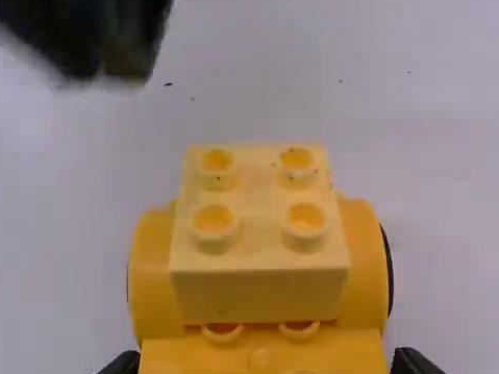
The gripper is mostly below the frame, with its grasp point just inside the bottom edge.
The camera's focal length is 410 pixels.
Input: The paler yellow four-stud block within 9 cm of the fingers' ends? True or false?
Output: true
